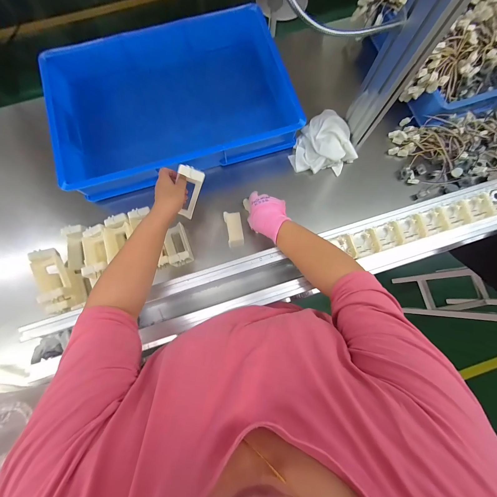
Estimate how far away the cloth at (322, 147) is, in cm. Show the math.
Edge pixels: (288, 157), (357, 157)
Actual span ≈ 18.8 cm
Apparent span = 357 − 288 = 69 px
Focal length ≈ 230 px
Distance from the camera = focal length × actual span ÷ apparent span = 230 × 18.8 ÷ 69 = 62.7 cm
